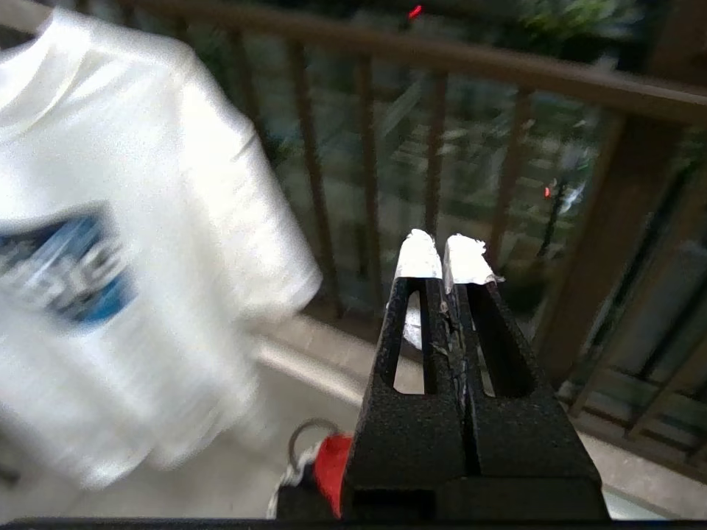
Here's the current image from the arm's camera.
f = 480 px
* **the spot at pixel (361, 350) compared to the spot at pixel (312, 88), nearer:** The spot at pixel (312, 88)
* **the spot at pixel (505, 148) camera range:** 726 millimetres
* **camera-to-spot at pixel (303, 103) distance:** 895 millimetres
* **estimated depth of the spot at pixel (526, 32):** 626 millimetres
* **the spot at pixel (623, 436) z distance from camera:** 999 millimetres
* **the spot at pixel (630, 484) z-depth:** 980 millimetres
